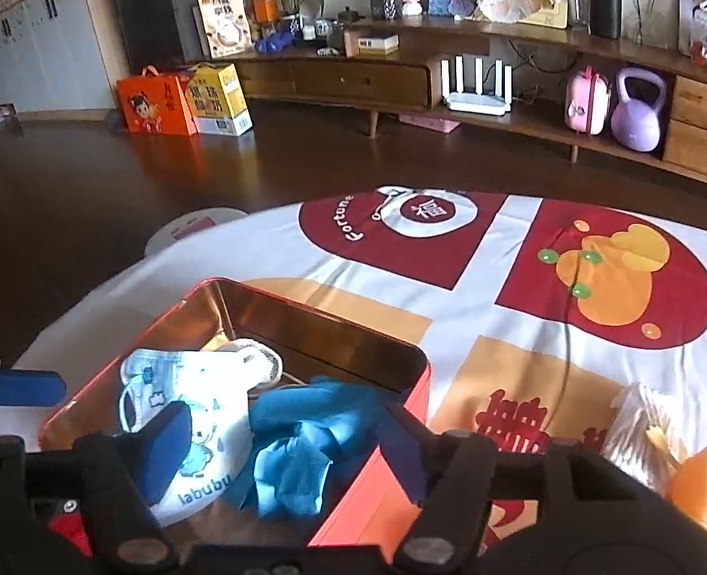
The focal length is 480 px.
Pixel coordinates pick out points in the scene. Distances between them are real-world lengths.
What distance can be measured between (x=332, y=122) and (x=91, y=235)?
3.640 feet

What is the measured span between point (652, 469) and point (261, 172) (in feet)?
5.495

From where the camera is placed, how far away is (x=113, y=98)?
243.8cm

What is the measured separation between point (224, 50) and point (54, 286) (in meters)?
1.283

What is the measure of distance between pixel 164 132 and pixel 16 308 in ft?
4.112

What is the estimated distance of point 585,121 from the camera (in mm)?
1400

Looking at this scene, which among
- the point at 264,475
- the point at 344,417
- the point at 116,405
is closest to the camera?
the point at 264,475

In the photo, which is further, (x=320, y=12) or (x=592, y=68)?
(x=320, y=12)

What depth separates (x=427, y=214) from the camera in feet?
1.678

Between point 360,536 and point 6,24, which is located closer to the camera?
point 360,536

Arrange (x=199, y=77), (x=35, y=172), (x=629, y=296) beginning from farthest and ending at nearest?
(x=35, y=172) → (x=199, y=77) → (x=629, y=296)

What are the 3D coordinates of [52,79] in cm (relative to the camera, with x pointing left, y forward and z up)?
(200.9, 263.3, 146.0)

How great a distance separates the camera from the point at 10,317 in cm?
123.2

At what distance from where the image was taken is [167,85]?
1.987 meters

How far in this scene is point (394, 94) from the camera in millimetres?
1692

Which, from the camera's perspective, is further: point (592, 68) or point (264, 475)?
point (592, 68)

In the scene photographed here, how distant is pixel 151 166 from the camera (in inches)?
75.80

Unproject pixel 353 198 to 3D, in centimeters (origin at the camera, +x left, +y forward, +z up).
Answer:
(-0.1, 54.8, 10.2)

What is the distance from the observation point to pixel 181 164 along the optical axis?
1.889 m

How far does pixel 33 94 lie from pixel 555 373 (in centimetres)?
388.6

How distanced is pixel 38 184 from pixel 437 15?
2.000 m

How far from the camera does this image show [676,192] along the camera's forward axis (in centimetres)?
139.1

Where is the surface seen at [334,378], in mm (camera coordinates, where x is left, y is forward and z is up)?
(13, 335, -63)
